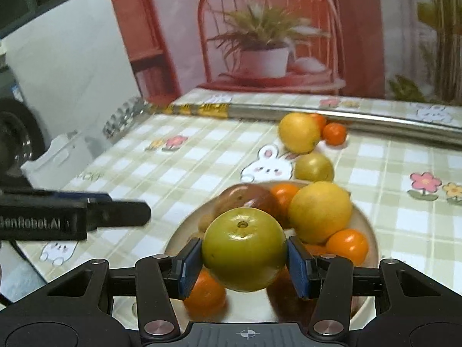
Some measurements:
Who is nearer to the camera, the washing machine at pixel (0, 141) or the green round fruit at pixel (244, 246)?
That would be the green round fruit.

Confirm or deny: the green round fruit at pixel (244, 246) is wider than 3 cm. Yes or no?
yes

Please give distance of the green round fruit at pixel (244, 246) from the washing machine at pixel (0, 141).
~159.6 cm

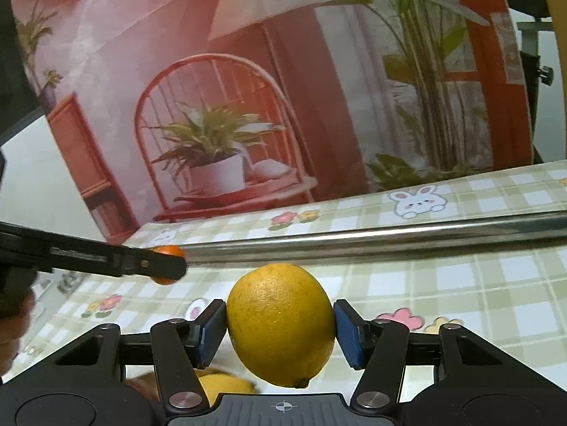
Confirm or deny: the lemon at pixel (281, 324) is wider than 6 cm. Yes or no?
no

